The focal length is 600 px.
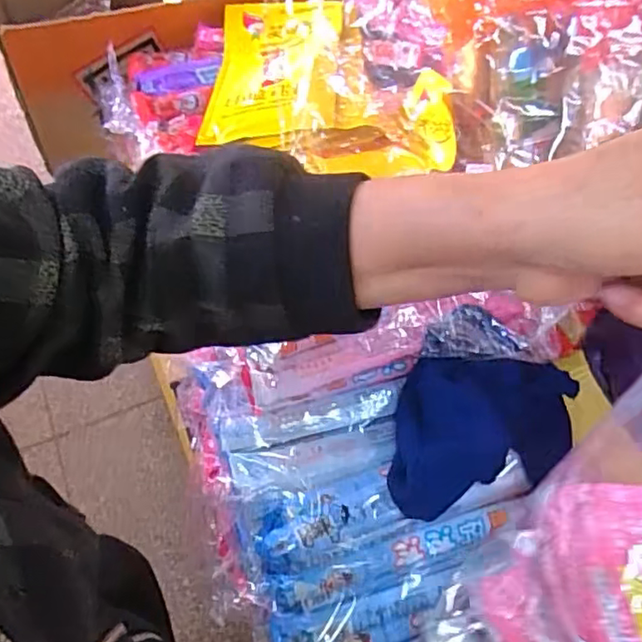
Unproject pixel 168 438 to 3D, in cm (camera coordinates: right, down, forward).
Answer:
(-39.0, 30.1, 153.6)

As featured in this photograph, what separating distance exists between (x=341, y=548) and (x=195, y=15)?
0.664 meters

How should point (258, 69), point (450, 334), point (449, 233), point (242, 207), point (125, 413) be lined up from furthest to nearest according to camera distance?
1. point (125, 413)
2. point (258, 69)
3. point (450, 334)
4. point (242, 207)
5. point (449, 233)

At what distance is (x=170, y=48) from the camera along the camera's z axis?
2.472 feet

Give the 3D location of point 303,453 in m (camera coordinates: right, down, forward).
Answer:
(-0.015, 0.112, 0.507)

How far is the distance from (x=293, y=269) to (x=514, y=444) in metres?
0.308

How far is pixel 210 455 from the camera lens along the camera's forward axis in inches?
22.19

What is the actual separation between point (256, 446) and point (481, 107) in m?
0.376

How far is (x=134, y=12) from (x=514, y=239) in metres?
0.680

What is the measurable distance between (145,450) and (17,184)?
1.323m

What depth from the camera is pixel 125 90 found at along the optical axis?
2.315 feet

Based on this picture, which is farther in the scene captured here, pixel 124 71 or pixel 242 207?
pixel 124 71

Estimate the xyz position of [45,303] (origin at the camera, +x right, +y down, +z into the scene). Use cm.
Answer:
(-13.3, -0.8, 29.1)

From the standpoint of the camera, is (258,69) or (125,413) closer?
(258,69)

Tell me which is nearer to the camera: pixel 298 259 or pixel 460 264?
pixel 460 264

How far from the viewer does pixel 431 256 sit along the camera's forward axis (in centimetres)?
25.8

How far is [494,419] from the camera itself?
1.657ft

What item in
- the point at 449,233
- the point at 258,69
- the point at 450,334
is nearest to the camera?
the point at 449,233

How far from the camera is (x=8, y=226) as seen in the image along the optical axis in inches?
10.87

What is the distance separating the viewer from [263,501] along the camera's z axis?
486 millimetres

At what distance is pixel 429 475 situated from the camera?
0.483 m

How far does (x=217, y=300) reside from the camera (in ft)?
0.991

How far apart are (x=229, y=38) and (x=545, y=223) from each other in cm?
65.2
